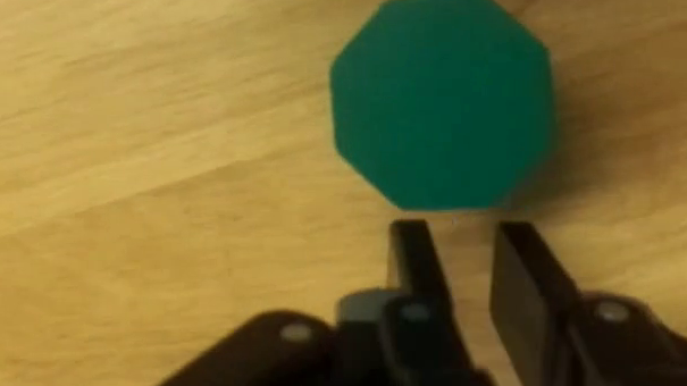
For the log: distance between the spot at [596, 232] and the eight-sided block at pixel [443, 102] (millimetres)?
57 mm

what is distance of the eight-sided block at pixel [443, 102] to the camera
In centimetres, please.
14.2 cm

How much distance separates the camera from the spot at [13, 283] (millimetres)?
205 mm

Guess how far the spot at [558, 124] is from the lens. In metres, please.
0.177 m

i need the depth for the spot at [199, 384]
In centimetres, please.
10.7 cm

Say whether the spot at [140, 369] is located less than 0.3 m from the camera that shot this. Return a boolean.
true

